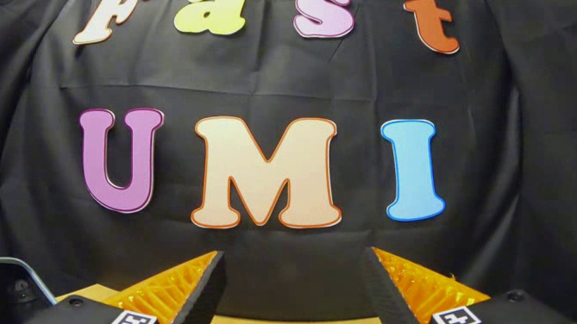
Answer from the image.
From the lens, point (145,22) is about 74 centimeters away.
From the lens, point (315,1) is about 80 centimeters away.
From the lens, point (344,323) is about 67 centimeters away.
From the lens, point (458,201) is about 72 centimeters away.
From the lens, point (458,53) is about 80 centimeters away.
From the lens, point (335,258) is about 68 centimeters away.
